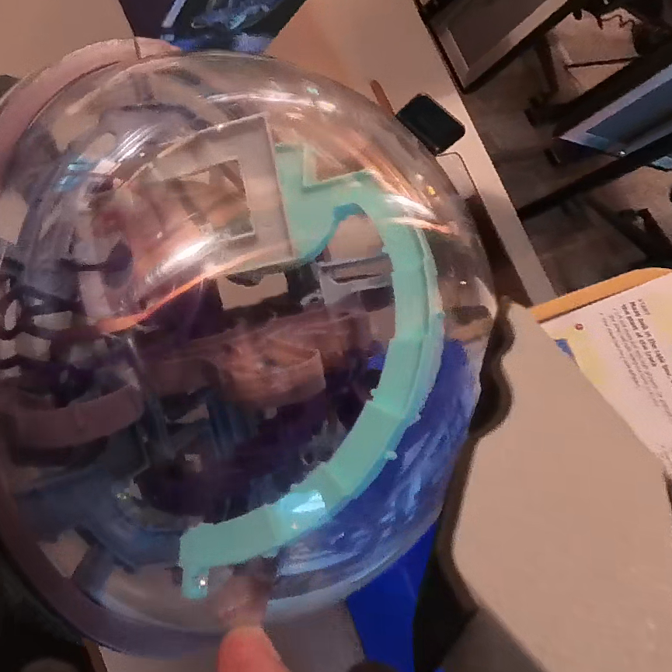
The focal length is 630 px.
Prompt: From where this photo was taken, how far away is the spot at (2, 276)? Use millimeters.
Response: Close to 112 millimeters.

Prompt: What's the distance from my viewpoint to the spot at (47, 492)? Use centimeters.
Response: Looks like 11 centimeters.

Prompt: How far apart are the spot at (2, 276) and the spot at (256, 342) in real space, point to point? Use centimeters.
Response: Straight line: 5 centimeters.

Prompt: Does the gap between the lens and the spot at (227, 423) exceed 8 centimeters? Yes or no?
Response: Yes

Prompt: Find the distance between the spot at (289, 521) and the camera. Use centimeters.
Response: It's roughly 13 centimeters from the lens.

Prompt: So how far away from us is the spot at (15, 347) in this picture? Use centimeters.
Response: The spot at (15, 347) sits about 11 centimeters away.

